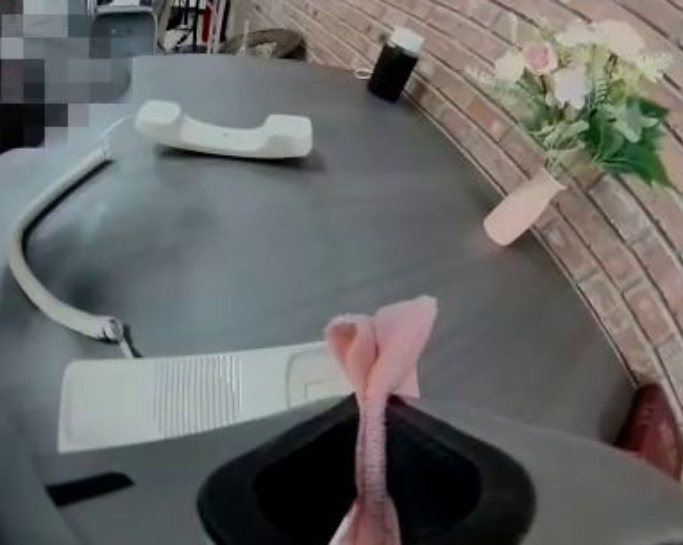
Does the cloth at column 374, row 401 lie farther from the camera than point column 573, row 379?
No.
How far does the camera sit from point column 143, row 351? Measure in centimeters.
17.5 centimeters.
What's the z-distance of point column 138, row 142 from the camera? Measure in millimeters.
271 millimeters.
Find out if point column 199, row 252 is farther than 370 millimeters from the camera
No.
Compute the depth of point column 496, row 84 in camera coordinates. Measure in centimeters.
24.3 centimeters.
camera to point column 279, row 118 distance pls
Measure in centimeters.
29.9 centimeters.
